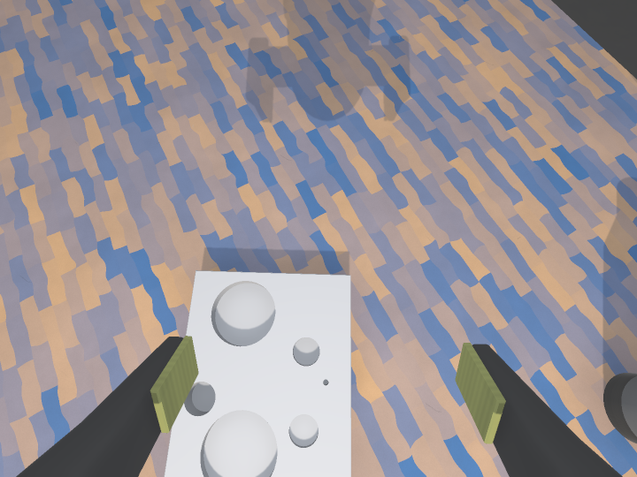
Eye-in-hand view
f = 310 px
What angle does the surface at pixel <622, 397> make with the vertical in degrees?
1 deg
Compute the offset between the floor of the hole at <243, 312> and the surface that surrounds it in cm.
1.0 cm
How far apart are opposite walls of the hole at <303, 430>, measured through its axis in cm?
2.1 cm
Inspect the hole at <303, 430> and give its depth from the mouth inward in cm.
0.3 cm
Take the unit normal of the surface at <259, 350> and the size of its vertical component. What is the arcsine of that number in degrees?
90 deg
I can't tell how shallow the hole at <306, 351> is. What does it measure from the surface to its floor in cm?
0.7 cm
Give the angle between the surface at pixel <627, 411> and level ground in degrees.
90 deg
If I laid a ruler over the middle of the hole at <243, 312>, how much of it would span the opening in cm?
5.0 cm
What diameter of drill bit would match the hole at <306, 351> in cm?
2.0 cm
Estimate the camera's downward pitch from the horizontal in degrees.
72 deg
